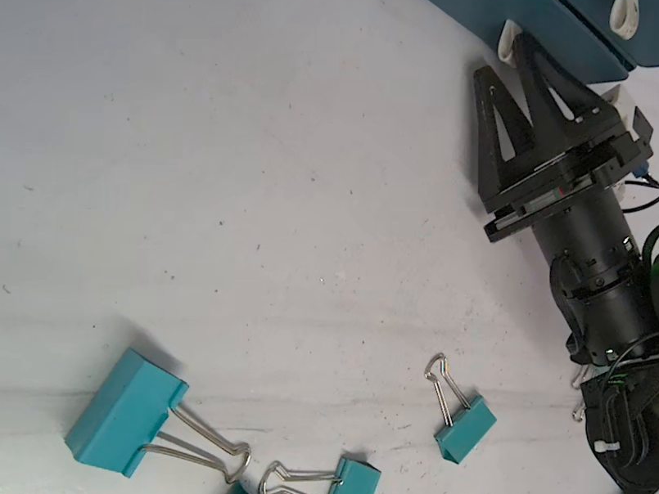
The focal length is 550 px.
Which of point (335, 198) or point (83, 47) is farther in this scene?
point (335, 198)

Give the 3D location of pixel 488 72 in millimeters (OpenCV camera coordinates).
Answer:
(103, -101, 358)

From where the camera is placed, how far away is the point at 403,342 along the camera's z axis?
1.286 ft

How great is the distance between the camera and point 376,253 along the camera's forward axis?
14.57 inches

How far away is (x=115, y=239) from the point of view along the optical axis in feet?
0.912

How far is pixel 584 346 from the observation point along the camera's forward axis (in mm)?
318

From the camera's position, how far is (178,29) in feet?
0.944

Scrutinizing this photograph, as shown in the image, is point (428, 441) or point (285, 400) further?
point (428, 441)

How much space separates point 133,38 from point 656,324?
298 millimetres

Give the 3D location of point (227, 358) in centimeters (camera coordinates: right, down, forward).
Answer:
(-5.5, 6.1, 31.5)

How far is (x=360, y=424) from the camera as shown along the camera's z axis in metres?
0.377

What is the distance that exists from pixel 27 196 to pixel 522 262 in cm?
36.1

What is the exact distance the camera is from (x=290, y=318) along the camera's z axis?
0.337 metres

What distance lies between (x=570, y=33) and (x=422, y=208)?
0.136m

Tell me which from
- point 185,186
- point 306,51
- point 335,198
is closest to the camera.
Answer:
point 185,186

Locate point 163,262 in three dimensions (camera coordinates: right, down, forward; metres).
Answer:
(-0.081, 0.009, 0.291)

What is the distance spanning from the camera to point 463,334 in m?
0.428

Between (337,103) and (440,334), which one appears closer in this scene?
(337,103)

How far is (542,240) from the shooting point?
32.5 centimetres

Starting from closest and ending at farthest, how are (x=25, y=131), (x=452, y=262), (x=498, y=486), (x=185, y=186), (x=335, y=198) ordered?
(x=25, y=131) → (x=185, y=186) → (x=335, y=198) → (x=452, y=262) → (x=498, y=486)

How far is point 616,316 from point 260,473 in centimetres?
23.0

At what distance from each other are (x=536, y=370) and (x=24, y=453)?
41.2 centimetres

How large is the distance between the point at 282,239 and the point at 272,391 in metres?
0.087
